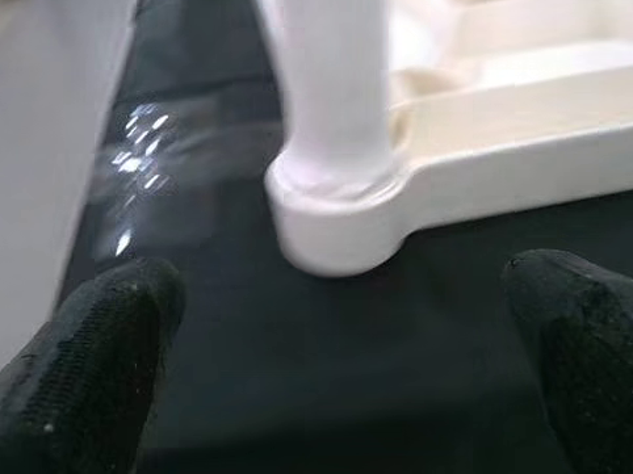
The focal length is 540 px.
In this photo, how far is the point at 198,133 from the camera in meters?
0.341

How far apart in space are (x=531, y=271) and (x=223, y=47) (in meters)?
0.392

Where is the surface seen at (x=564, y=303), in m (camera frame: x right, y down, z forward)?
(0.037, 0.010, 0.081)

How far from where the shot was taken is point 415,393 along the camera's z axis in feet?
0.663

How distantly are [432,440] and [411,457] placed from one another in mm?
10

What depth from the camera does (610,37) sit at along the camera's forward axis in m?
0.379

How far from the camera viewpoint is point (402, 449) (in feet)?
0.671

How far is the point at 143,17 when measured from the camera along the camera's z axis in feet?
1.634

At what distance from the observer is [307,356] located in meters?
0.211

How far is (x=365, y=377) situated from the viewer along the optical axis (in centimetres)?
20.5

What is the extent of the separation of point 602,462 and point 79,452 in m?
0.067

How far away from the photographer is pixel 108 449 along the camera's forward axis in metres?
0.070

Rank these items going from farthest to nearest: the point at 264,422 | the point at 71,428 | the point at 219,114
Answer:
the point at 219,114
the point at 264,422
the point at 71,428

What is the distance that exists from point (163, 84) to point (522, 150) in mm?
270

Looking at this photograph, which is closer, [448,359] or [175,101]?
[448,359]

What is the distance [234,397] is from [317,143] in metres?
0.102

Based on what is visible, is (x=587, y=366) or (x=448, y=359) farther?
(x=448, y=359)

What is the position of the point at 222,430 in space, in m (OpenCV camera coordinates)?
(-0.035, 0.071, 0.198)

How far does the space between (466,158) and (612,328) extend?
168 mm

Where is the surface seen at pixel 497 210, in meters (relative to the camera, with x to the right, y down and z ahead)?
(0.085, -0.012, 0.253)

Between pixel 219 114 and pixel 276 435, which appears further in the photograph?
pixel 219 114

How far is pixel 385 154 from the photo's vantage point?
8.67 inches

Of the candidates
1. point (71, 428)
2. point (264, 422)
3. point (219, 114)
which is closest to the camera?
point (71, 428)
